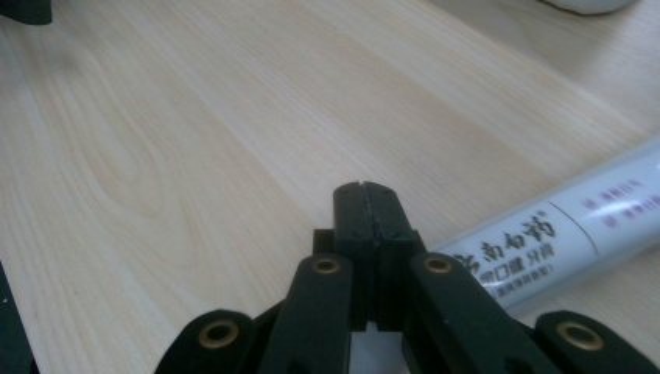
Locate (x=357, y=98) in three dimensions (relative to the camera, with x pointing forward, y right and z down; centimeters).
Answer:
(16.0, 1.4, -4.2)

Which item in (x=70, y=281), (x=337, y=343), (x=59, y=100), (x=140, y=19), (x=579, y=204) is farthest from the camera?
(x=140, y=19)

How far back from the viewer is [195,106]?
171 millimetres

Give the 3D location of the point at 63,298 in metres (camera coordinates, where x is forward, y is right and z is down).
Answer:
(0.135, -0.107, 0.045)

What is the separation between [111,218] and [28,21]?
121 millimetres

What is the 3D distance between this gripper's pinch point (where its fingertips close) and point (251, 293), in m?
0.051

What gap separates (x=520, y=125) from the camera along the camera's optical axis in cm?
14.3

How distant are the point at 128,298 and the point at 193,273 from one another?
0.027 m

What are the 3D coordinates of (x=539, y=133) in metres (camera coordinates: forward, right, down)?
(0.141, 0.089, -0.023)

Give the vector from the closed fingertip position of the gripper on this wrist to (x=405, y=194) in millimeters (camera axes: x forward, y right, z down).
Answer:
(24, 22, -6)

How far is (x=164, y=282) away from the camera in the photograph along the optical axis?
0.435ft

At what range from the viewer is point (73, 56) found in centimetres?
20.1

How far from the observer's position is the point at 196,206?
0.479 feet

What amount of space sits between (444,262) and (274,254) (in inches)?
2.99

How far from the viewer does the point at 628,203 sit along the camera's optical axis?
0.095 m

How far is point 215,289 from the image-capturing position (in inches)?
5.09

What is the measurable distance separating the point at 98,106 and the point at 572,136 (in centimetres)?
22.9

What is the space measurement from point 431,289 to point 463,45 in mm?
144

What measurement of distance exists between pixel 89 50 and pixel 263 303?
0.622 feet

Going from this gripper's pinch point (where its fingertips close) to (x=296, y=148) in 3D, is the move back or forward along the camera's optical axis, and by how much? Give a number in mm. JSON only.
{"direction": "forward", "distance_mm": 40}

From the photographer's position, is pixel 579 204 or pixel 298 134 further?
pixel 298 134

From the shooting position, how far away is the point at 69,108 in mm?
182

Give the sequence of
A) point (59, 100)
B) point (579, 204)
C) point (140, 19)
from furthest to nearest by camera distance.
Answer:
point (140, 19) → point (59, 100) → point (579, 204)

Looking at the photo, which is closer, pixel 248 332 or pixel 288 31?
pixel 248 332

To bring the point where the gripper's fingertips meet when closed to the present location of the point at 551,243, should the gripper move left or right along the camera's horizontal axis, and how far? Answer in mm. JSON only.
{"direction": "right", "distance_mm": 56}

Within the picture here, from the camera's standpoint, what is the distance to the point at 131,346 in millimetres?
124

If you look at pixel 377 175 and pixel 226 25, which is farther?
pixel 226 25
